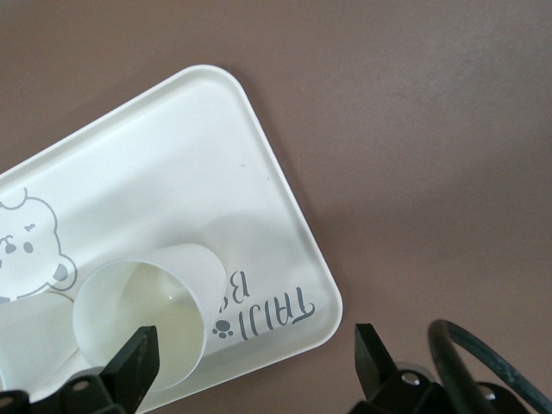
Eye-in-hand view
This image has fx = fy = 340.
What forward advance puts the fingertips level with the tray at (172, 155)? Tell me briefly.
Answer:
Something like 9.9 cm.
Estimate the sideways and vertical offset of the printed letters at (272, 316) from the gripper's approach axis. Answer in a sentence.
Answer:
Shift 0.7 cm to the right and 3.4 cm down.
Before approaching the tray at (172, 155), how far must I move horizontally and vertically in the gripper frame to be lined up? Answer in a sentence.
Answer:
Aligning the claw with the tray at (172, 155) in the gripper frame takes 6.8 cm to the left and 8.9 cm up.
